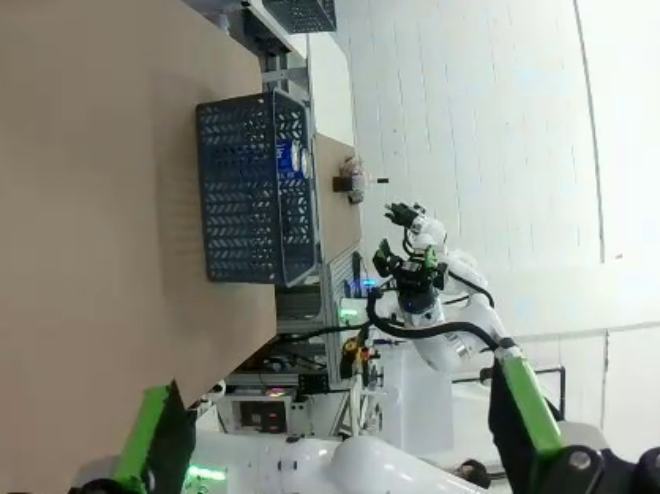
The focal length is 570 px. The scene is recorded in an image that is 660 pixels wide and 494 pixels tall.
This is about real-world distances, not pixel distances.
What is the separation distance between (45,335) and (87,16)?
0.342 meters

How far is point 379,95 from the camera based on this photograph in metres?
4.186

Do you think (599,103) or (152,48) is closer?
(152,48)

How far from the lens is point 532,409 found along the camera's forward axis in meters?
0.118

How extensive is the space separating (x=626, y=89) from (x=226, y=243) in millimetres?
3825

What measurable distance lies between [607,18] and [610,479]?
4.454 metres

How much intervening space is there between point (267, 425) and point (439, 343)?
7.458 ft

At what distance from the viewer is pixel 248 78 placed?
1.118 meters

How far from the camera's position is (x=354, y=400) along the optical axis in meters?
2.961

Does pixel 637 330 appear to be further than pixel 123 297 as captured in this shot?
Yes

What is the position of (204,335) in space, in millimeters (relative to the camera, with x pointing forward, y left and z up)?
(848, 191, -135)

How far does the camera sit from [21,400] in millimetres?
439

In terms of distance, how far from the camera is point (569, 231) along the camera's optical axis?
386.4 centimetres

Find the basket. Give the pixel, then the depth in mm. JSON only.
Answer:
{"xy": [237, 196], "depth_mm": 848}

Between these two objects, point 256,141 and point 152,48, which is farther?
point 256,141

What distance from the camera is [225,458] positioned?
100.6cm

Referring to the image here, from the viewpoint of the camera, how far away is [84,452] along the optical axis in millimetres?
521

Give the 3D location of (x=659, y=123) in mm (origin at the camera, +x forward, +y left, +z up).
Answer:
(3621, -2400, 876)
